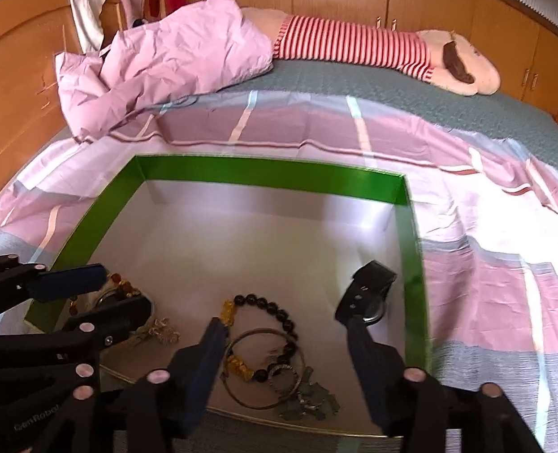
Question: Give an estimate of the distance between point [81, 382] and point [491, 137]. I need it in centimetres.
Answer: Approximately 72.8 centimetres.

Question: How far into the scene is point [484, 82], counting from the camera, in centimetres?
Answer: Estimated at 65.3 centimetres.

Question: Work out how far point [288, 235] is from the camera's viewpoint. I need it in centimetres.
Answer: Maybe 27.1 centimetres.

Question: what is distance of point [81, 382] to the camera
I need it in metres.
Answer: Maybe 0.061 metres.

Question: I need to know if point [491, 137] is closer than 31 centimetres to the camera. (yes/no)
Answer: no

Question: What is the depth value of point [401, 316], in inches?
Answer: About 6.9 inches from the camera.

